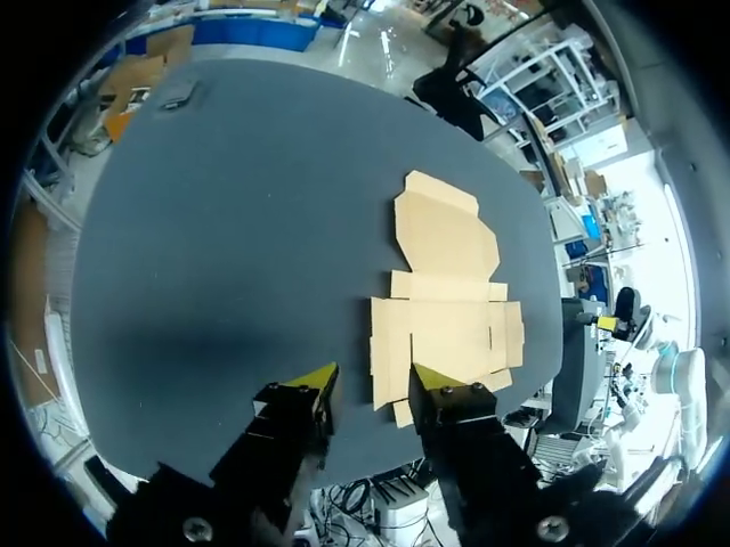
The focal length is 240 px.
Q: Compare the depth of the surface at (x=402, y=479) and the box located at (x=445, y=296); which is closer to the camera?
A: the box located at (x=445, y=296)
Q: Compare the depth of the surface at (x=240, y=360) and the surface at (x=546, y=141); which is closer to the camera?
A: the surface at (x=240, y=360)
Q: Compare the depth of the surface at (x=416, y=241) and the surface at (x=489, y=335); which is closer to the camera?
A: the surface at (x=416, y=241)
Q: Compare the depth of the surface at (x=445, y=279) and the surface at (x=543, y=150); which is closer to the camera?
A: the surface at (x=445, y=279)
